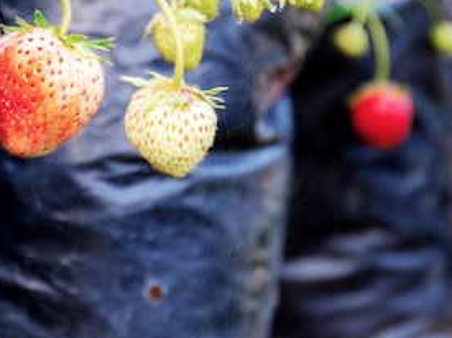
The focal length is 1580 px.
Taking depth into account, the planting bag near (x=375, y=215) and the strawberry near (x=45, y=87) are 35.2 cm apart.
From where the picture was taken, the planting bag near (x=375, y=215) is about 77.4 cm away.
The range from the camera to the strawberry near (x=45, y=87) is 46.9 cm.
